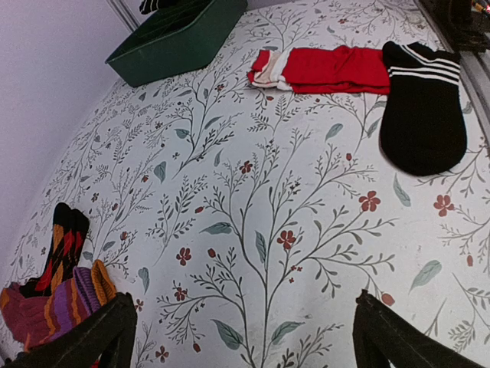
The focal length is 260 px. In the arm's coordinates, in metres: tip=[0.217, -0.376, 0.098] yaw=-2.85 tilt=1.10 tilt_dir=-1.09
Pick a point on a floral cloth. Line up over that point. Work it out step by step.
Floral cloth: at (246, 207)
Spot straight below the gripper: (289, 325)
Gap right in the image ≈ -0.033 m
Gap up in the image ≈ 0.104 m
Image right, in the arm's axes = (cos(yaw), sin(yaw)) = (cos(-2.85), sin(-2.85)) = (-0.958, -0.287)
Image up, in the arm's axes = (-sin(yaw), cos(yaw)) = (0.287, -0.958)
Move = gap right · image right + gap up · image up = -0.033 · (-0.958, -0.287) + 0.104 · (0.287, -0.958) = (0.061, -0.090) m
Target = tip + move = (0.217, -0.376) + (0.061, -0.090) = (0.278, -0.466) m
Distance to move = √(0.061² + (-0.090)²) = 0.109 m
Lined up to begin with (within 0.02 m)? 0.109 ≥ 0.02, so no
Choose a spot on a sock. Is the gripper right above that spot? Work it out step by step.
Sock: at (423, 132)
Spot straight below the gripper: (289, 325)
Gap right in the image ≈ 0.139 m
Gap up in the image ≈ 0.134 m
Image right, in the arm's axes = (cos(yaw), sin(yaw)) = (cos(-2.85), sin(-2.85)) = (-0.958, -0.287)
Image up, in the arm's axes = (-sin(yaw), cos(yaw)) = (0.287, -0.958)
Move = gap right · image right + gap up · image up = 0.139 · (-0.958, -0.287) + 0.134 · (0.287, -0.958) = (-0.095, -0.168) m
Target = tip + move = (0.217, -0.376) + (-0.095, -0.168) = (0.122, -0.544) m
Distance to move = √((-0.095)² + (-0.168)²) = 0.193 m
Lined up (within 0.02 m)? 0.193 ≥ 0.02, so no
